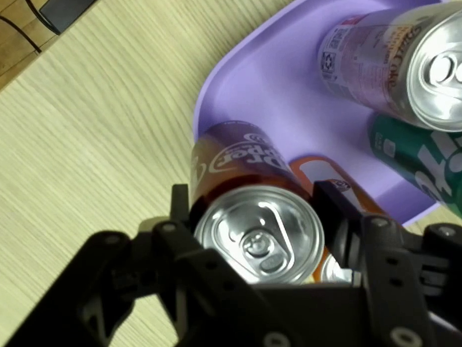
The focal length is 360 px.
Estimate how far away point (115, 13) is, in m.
0.25
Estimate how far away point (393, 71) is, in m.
0.17
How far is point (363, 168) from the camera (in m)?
0.29
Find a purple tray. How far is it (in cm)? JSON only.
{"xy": [264, 90], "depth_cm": 26.5}
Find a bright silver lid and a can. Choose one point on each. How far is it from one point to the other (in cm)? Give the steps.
Bright silver lid: pixel (260, 224), depth ≈ 14.7 cm
Can: pixel (408, 62), depth ≈ 15.8 cm
Offset across the image ≈ 9.5 cm
Depth offset = 15.8 - 14.7 = 1.1 cm
Total distance = √(offset across the image² + depth offset²) = √(9.5² + 1.1²) = 9.6 cm
